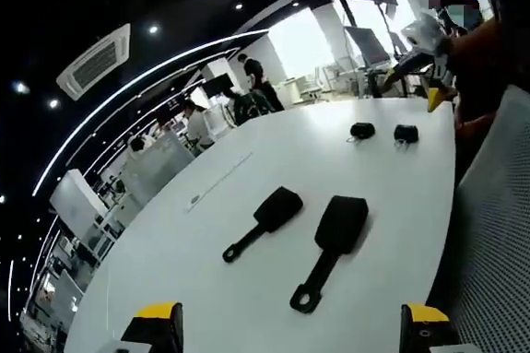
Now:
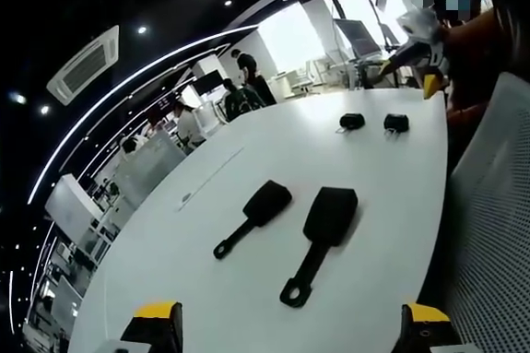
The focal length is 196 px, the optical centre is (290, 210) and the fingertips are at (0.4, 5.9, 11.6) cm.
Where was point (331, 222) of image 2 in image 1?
[342, 231]
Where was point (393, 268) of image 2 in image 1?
[401, 276]
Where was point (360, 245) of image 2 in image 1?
[370, 254]
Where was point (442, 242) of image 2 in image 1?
[449, 252]
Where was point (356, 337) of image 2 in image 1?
[363, 343]
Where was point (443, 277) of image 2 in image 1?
[449, 285]
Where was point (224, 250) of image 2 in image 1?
[233, 254]
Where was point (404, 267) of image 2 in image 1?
[412, 276]
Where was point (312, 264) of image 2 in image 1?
[323, 271]
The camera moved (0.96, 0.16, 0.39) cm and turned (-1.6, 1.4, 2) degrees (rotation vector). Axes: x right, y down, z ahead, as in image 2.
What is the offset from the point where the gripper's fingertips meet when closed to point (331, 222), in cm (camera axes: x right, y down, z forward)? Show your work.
In image 1: (342, 231)
Lens distortion: small
Corrected for the turn = (342, 231) rotated by (1.6, -1.4, -2) degrees = (337, 224)
Disparity in x = 337 - 331 = 6 px, too small to triangulate
Depth by eye ~ 22.1 cm
Right of the camera ~ 4.7 cm
Down from the camera ~ 1.5 cm
Offset = (right, down, depth) - fingertips = (4.7, 1.5, 22.1) - (0.4, 5.9, 11.6) = (4.3, -4.4, 10.5) cm
Would the fingertips close on that exact spot? no
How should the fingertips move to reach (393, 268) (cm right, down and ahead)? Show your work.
In image 1: (401, 276)
Lens distortion: too large to triangulate
Depth by eye ~ 17.9 cm
Right of the camera ~ 10.8 cm
Down from the camera ~ 6.2 cm
Offset = (right, down, depth) - fingertips = (10.8, 6.2, 17.9) - (0.4, 5.9, 11.6) = (10.4, 0.3, 6.3) cm
Would the fingertips close on that exact spot? no
